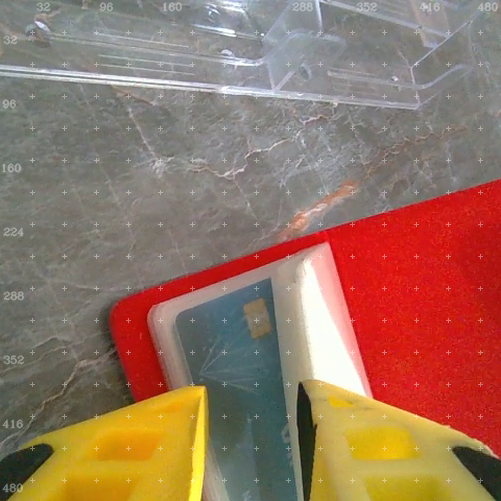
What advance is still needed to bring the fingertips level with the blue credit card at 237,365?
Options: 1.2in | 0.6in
0.6in

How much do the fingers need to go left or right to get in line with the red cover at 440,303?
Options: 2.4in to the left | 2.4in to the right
2.4in to the right

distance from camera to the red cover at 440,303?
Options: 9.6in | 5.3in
5.3in

